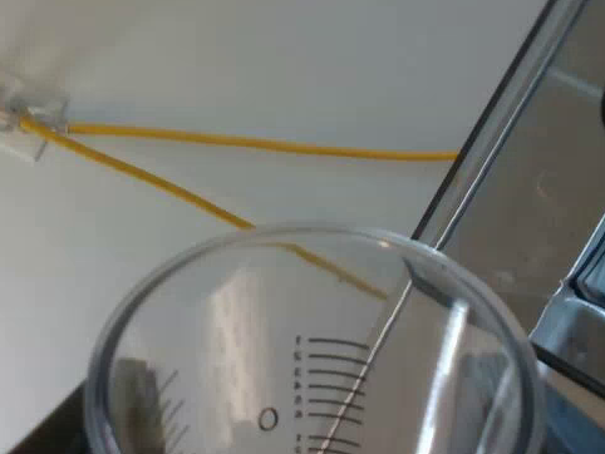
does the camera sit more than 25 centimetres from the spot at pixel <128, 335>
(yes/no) no
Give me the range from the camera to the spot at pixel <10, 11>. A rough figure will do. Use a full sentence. From the viewpoint of this photo, the spot at pixel <10, 11> is 79 centimetres away.
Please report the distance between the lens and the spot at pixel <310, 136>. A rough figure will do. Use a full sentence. The distance from the camera to the spot at pixel <310, 136> comes out to 94 centimetres.
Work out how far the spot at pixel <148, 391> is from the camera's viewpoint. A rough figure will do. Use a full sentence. From the lens, the spot at pixel <148, 391> is about 11 centimetres away.
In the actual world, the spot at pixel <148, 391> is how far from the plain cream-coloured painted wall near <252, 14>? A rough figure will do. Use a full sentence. The spot at pixel <148, 391> and the plain cream-coloured painted wall near <252, 14> sit about 83 centimetres from each other.
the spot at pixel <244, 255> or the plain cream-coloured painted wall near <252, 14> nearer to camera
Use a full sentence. Comparing the spot at pixel <244, 255> with the plain cream-coloured painted wall near <252, 14>, the nearer to the camera is the spot at pixel <244, 255>.
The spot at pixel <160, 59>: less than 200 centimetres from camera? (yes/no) yes
